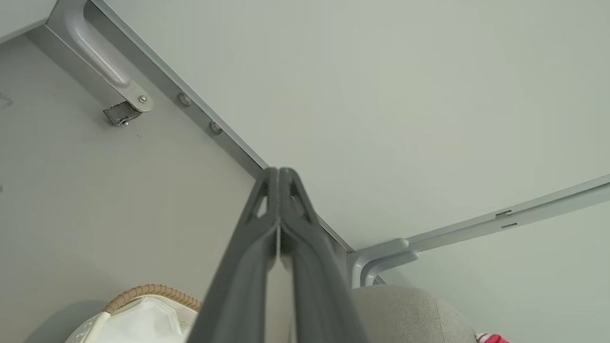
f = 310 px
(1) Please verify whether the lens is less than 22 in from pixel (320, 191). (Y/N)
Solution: N
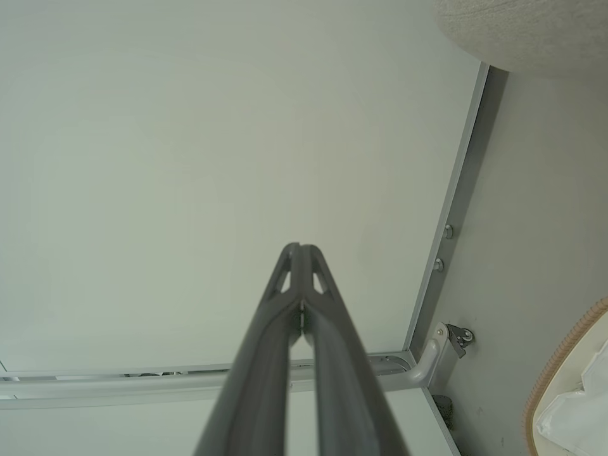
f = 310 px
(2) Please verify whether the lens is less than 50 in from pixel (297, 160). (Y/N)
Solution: Y
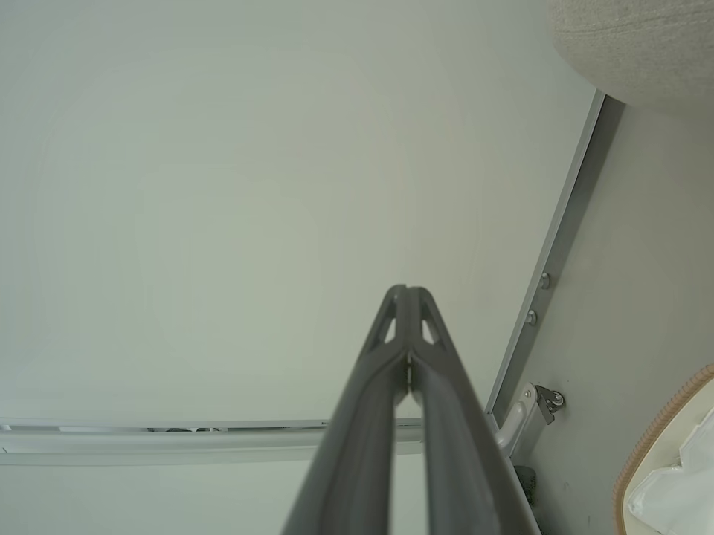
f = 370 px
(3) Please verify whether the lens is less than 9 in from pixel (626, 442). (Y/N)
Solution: N
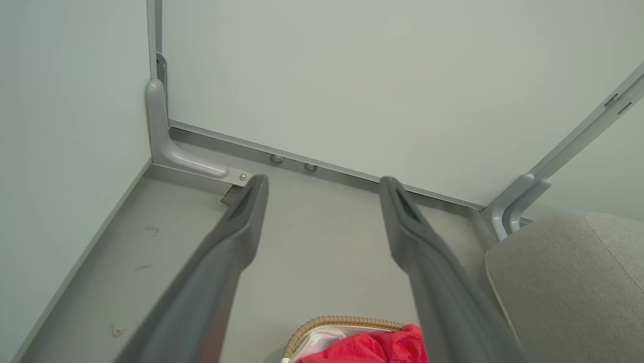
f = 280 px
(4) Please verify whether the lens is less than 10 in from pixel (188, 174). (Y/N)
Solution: N
